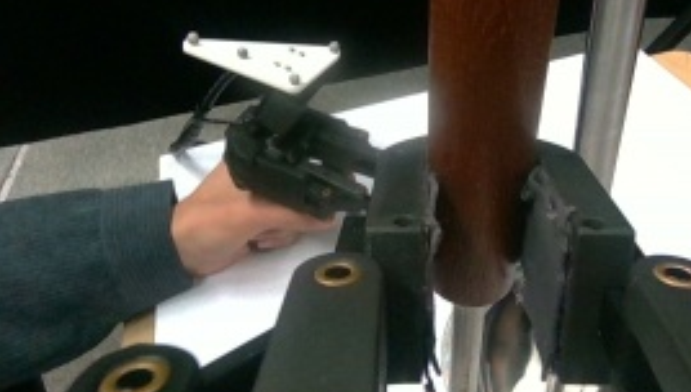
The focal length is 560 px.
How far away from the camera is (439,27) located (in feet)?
0.261

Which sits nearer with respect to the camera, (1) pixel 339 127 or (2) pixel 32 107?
(1) pixel 339 127

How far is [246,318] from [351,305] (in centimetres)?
35.2

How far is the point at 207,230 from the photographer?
391mm

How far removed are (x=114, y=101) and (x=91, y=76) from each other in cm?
7.8

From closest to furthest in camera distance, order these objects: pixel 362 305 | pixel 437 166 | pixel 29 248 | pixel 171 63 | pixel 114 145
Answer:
pixel 362 305, pixel 437 166, pixel 29 248, pixel 171 63, pixel 114 145

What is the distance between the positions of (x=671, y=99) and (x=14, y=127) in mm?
1326

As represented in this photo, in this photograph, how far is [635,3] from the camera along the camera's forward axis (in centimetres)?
17.1

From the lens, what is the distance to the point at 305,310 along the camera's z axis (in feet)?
0.218

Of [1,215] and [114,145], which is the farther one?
[114,145]

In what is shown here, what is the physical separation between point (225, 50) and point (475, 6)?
0.282 m

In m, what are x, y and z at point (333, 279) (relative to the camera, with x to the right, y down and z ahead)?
(-0.001, 0.010, 0.072)

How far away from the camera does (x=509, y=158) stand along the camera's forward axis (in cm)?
8.7

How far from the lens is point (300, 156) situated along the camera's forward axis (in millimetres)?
370

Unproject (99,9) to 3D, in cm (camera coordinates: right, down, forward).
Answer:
(-48.8, -37.6, 117.1)

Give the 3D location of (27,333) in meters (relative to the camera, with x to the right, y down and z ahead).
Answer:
(-0.202, 0.088, 0.395)

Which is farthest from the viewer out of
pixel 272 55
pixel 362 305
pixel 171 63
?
pixel 171 63

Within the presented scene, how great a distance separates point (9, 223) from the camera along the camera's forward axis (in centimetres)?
39.9

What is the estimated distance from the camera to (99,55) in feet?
4.086

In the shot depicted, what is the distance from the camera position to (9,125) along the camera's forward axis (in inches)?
51.86

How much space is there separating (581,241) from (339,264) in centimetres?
3.2

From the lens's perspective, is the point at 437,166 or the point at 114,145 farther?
the point at 114,145

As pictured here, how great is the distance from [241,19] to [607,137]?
45.09 inches
